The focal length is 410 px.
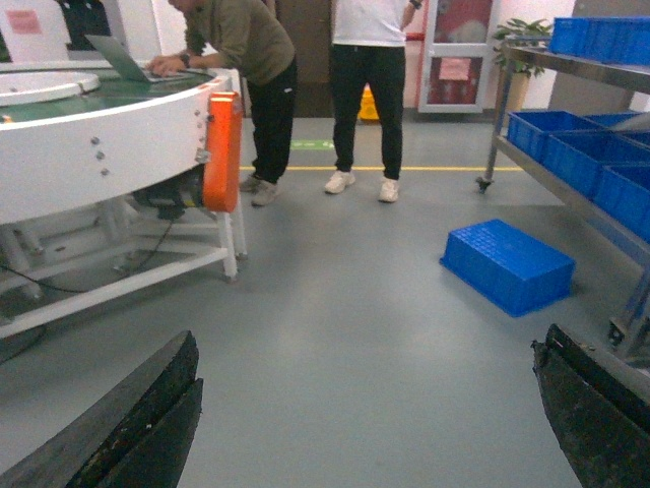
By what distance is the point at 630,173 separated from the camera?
1646mm

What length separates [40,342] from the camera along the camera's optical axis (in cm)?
148.5

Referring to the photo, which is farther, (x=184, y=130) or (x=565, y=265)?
(x=565, y=265)

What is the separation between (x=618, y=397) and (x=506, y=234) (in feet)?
6.489

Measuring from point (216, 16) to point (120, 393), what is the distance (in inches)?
89.77

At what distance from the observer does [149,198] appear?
1.470m

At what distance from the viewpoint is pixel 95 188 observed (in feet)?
3.648

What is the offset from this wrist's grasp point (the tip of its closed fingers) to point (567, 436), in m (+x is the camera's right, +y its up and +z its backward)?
(0.043, -0.018, 0.010)

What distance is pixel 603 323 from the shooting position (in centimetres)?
162.9

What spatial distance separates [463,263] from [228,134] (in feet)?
3.780

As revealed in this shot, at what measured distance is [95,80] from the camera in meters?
1.645

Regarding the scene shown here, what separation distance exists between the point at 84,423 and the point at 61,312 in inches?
64.64

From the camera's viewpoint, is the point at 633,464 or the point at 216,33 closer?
the point at 633,464

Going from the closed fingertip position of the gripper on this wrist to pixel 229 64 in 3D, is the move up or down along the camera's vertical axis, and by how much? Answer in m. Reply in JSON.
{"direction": "up", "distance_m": 0.939}

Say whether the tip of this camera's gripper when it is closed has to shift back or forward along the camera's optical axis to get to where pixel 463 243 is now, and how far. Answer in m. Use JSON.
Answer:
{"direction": "forward", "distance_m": 1.750}

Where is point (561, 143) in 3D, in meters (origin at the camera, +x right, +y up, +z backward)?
(1.047, 0.508, -1.902)

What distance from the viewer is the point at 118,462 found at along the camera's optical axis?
0.073 meters

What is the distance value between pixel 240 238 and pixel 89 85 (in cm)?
85.0

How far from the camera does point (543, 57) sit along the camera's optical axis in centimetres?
201.2

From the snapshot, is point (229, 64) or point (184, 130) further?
point (229, 64)

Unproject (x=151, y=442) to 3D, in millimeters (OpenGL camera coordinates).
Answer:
(-36, -38, -81)

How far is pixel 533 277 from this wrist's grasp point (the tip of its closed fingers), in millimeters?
1693

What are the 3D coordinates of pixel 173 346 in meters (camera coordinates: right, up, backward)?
(-0.036, -0.020, -0.090)

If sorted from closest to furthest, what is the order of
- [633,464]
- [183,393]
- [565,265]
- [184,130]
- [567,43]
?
[633,464] < [183,393] < [184,130] < [565,265] < [567,43]

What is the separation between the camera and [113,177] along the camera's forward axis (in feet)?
3.724

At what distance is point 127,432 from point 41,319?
164.0 centimetres

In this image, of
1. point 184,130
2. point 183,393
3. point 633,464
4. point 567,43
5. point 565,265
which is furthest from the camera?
point 567,43
